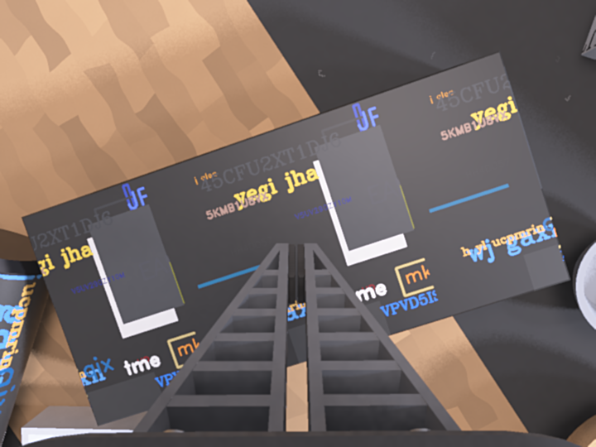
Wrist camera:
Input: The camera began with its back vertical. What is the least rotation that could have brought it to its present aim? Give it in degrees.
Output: 85°.
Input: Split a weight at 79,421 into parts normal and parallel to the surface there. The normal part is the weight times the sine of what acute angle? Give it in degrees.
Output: 0°.
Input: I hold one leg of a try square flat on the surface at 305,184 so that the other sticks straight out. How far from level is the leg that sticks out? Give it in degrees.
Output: 90°.
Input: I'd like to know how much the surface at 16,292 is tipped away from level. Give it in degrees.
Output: 60°.
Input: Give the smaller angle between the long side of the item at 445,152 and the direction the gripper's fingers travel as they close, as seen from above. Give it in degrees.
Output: 18°.
